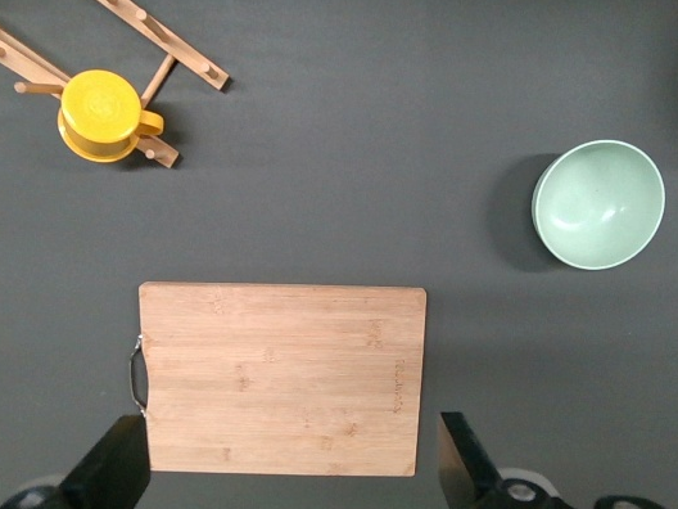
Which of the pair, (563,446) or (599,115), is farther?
(563,446)

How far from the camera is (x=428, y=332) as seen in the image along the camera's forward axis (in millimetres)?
595

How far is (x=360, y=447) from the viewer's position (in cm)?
60.9

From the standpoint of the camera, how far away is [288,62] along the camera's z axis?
1.759 ft

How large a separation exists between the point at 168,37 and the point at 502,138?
1.212 feet

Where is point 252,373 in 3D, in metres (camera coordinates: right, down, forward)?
(-0.103, 0.141, 0.588)

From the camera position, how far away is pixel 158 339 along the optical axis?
57.7 centimetres

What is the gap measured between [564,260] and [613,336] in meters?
0.143

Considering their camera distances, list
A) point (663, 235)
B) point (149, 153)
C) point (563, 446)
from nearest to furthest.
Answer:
point (149, 153) → point (663, 235) → point (563, 446)

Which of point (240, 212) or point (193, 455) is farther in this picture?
point (193, 455)

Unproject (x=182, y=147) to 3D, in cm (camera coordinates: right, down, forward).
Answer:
(-17.4, -11.9, 54.9)

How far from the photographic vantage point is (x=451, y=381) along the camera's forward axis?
607 millimetres

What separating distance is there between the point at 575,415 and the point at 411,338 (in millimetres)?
236

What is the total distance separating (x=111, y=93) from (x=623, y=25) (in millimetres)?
530

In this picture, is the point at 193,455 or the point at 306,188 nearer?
the point at 306,188

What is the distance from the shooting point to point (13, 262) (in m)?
0.567

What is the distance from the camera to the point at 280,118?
547 millimetres

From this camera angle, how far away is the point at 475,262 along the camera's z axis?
22.91 inches

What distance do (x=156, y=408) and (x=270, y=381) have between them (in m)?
0.144

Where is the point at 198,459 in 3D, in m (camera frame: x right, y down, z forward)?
(-0.174, 0.254, 0.608)

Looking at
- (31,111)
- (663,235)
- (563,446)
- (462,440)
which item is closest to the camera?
(462,440)

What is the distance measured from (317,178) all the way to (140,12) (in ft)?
0.776

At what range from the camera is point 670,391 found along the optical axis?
0.618 m
